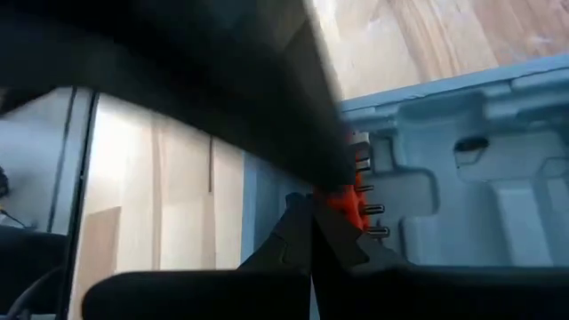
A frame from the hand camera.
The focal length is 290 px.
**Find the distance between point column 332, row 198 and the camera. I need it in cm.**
About 9.9 cm from the camera.

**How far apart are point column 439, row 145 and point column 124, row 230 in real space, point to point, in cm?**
My estimate is 15.3 cm.

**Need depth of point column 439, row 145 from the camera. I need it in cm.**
Roughly 10.7 cm from the viewpoint.

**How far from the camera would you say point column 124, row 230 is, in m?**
Looks like 0.150 m.

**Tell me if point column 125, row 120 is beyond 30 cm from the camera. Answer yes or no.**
No

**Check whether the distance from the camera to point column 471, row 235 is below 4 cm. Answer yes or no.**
No

